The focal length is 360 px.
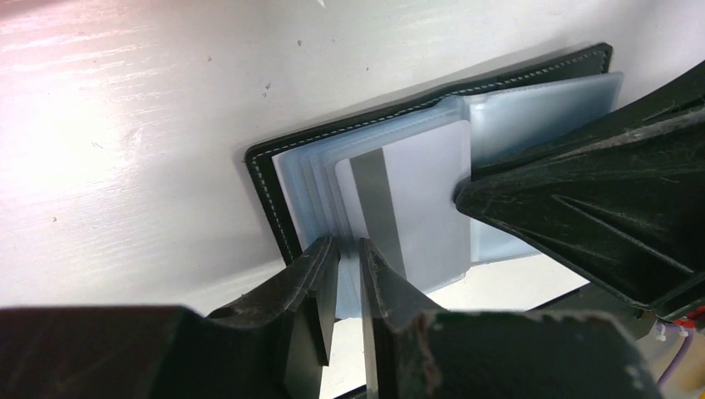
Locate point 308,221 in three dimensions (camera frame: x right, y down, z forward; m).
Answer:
(-0.019, 0.007, 0.142)

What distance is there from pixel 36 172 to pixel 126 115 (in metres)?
0.031

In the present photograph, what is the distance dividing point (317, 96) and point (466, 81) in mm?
63

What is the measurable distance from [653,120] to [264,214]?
14.0 centimetres

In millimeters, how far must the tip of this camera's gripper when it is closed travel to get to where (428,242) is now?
39

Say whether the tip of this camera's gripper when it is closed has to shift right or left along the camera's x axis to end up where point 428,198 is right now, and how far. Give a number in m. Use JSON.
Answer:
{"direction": "right", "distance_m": 0.034}

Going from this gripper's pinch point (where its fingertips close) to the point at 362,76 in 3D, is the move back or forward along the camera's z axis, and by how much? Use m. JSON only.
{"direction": "back", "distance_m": 0.021}

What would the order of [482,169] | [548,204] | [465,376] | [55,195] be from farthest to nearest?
[482,169], [548,204], [55,195], [465,376]

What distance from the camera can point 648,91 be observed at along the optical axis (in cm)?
19.3

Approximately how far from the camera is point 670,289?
4.85 inches

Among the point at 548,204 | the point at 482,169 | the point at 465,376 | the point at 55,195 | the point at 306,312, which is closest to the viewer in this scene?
the point at 465,376

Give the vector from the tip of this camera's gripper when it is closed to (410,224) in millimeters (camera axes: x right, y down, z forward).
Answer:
(27, -8, 4)

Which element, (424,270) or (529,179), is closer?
(529,179)

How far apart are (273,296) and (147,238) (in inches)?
2.80

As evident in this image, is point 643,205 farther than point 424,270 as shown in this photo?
No

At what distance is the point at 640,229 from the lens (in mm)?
121

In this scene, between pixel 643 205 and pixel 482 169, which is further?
pixel 482 169

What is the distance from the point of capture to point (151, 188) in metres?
0.120

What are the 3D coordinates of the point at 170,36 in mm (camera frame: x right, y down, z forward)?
(-53, -47, 101)

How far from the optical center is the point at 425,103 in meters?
0.141

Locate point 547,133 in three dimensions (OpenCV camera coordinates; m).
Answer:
(0.082, -0.030, 0.154)

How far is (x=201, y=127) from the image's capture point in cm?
11.6

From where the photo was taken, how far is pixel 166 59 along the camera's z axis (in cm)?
10.4

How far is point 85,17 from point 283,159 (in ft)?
0.214

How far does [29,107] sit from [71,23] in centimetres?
2.6

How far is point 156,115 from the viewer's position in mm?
110

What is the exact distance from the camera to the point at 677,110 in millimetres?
117
